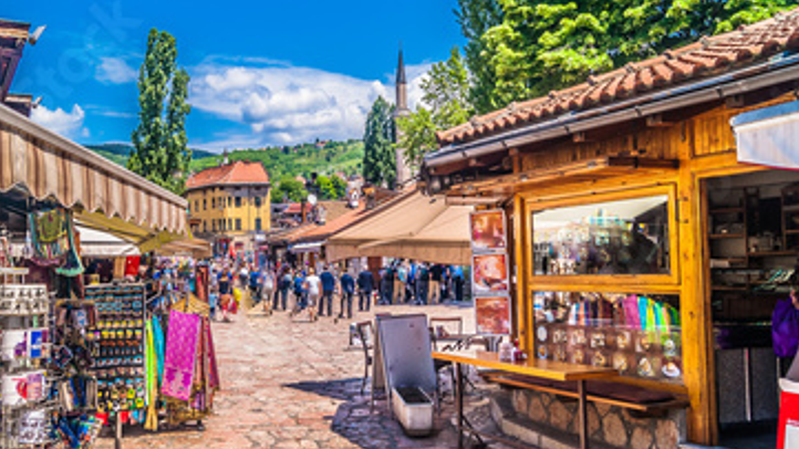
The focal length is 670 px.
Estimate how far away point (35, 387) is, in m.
3.721
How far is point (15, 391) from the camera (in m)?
3.646
